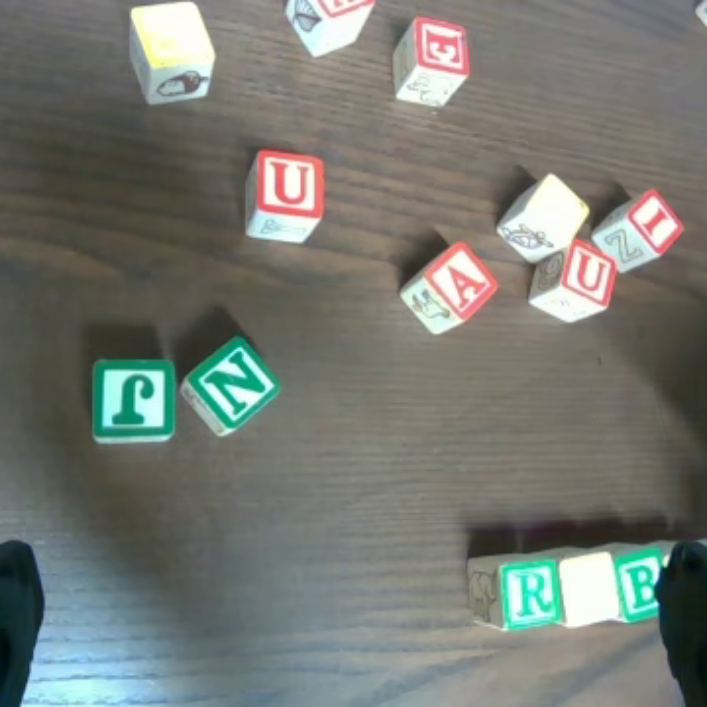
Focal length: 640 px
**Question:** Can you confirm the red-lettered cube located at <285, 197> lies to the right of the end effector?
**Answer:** No.

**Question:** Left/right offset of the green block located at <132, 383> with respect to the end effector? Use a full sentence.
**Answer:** To be in line with the green block located at <132, 383>, the fingertips should slide 0.082 m left.

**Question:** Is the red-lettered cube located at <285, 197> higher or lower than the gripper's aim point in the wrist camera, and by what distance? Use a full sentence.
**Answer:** In the eye-in-hand camera, the up/down gap between the gripper's aim and the red-lettered cube located at <285, 197> is 0.010 m up.

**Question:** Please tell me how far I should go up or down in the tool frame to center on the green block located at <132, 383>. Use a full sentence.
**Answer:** The up/down offset of the green block located at <132, 383> from the tool axis, in the gripper frame, is 0.048 m down.

